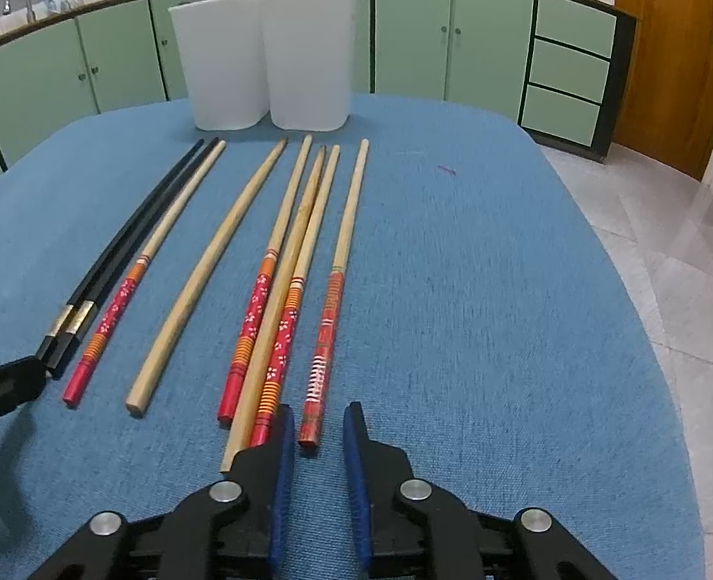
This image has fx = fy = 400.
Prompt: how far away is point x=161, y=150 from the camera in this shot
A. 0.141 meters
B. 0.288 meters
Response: B

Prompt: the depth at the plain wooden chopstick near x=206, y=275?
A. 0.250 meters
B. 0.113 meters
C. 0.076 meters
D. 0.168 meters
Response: D

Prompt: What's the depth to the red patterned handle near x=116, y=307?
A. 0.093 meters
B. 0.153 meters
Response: B

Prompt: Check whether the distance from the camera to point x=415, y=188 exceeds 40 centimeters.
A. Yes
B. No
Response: B

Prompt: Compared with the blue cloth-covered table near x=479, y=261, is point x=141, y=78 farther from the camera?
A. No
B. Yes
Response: B

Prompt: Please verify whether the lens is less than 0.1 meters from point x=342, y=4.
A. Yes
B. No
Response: B

